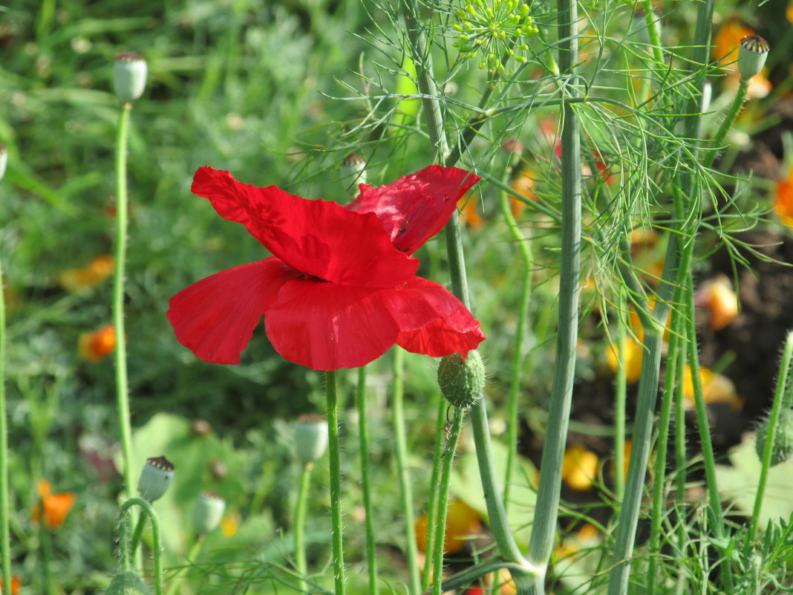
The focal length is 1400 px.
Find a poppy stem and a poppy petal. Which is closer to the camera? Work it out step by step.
Poppy stem: at (119, 296), depth ≈ 45.7 cm
Poppy petal: at (308, 232), depth ≈ 34.4 cm
Depths: 34.4 < 45.7
Answer: poppy petal
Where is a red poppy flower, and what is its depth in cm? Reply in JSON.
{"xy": [330, 275], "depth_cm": 35.4}
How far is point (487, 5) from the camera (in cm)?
36.1
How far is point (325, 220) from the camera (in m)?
0.340
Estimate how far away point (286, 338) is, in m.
0.337
